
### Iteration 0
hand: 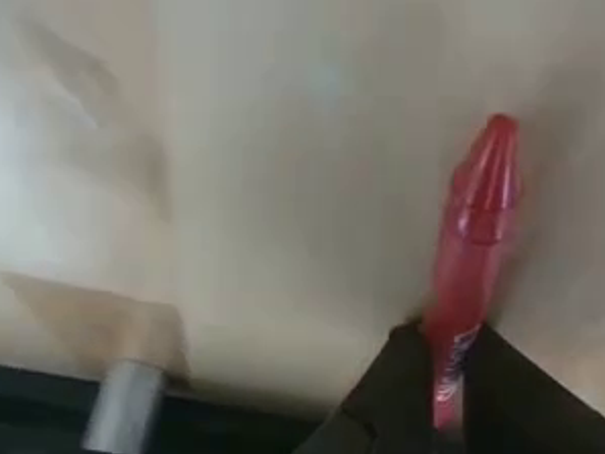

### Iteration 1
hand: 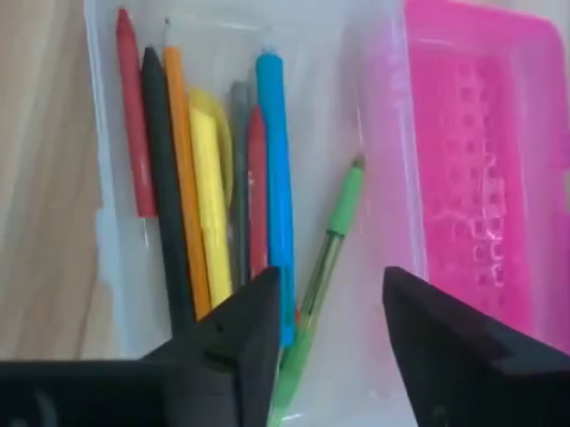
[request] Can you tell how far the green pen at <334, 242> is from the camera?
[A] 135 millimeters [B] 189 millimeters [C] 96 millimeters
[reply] B
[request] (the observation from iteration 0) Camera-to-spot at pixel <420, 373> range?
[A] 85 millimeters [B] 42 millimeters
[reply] A
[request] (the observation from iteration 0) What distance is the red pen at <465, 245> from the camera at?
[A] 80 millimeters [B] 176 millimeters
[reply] A
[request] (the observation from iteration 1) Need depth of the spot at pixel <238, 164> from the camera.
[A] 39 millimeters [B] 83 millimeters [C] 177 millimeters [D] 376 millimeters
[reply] C
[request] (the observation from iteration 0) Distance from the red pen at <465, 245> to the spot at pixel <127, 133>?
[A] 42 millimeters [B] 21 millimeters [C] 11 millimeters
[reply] A
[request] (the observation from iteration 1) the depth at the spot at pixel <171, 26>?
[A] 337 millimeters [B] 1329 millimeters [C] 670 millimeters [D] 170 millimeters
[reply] D
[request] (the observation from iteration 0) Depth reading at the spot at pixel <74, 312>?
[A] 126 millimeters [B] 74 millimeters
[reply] A
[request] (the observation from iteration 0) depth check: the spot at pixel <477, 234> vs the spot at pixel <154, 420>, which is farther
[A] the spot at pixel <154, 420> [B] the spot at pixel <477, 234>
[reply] A
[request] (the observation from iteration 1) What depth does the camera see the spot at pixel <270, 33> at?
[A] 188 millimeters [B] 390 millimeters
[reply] A
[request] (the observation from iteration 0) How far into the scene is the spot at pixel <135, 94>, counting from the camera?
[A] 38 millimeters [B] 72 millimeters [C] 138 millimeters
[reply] B
